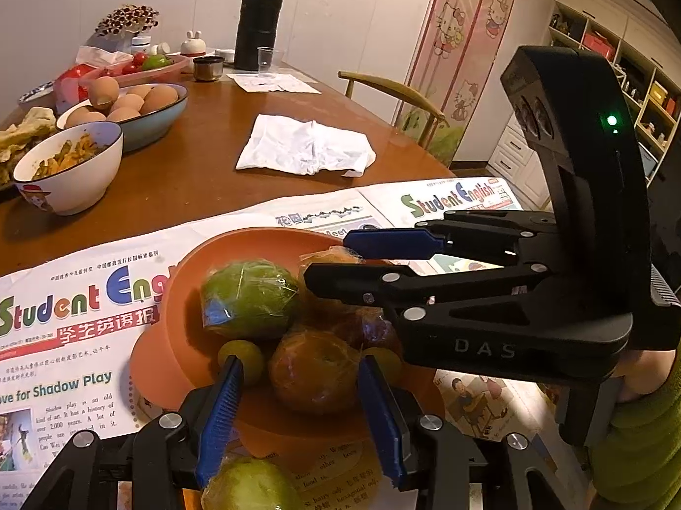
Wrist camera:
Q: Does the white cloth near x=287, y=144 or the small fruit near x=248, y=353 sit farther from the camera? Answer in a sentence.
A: In terms of distance to the camera, between the white cloth near x=287, y=144 and the small fruit near x=248, y=353 the larger belongs to the white cloth.
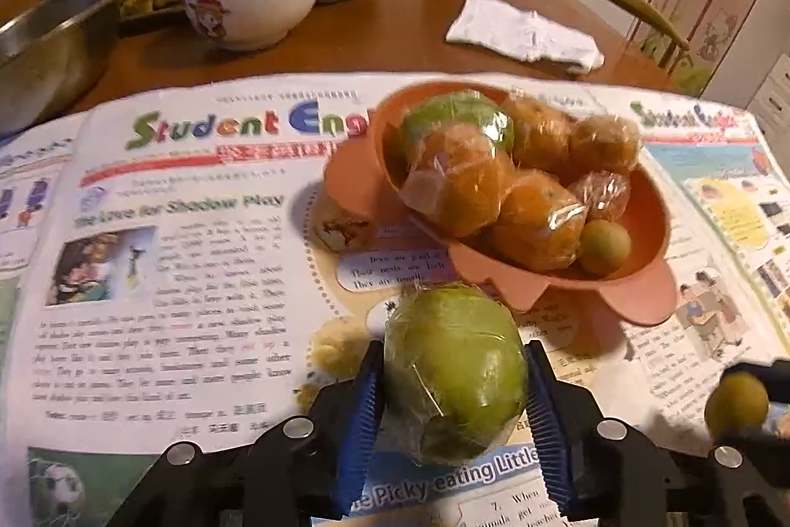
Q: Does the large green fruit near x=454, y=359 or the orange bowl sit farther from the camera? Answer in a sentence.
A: In terms of distance to the camera, between the large green fruit near x=454, y=359 and the orange bowl the larger belongs to the orange bowl.
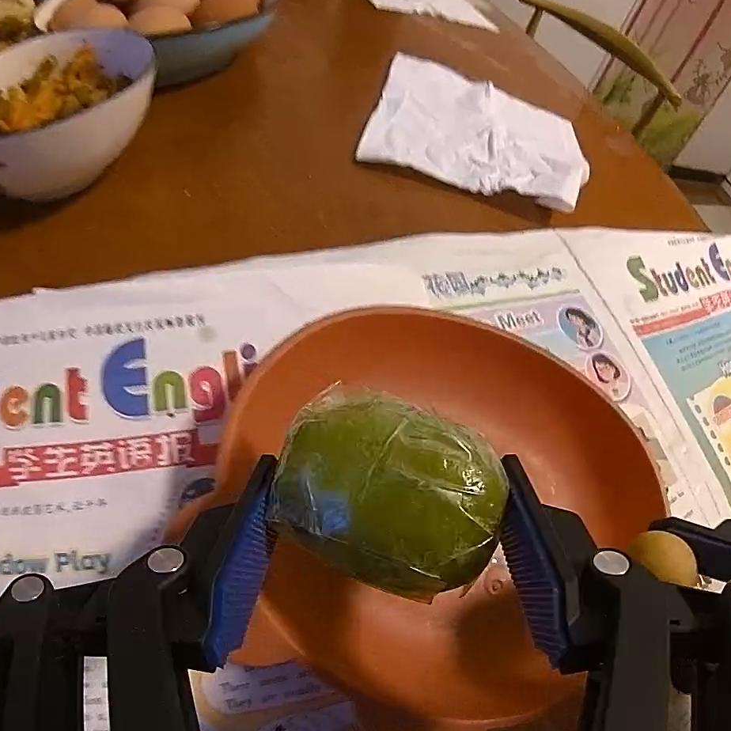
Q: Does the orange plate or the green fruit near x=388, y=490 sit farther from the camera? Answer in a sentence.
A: In terms of distance to the camera, between the orange plate and the green fruit near x=388, y=490 the larger belongs to the orange plate.
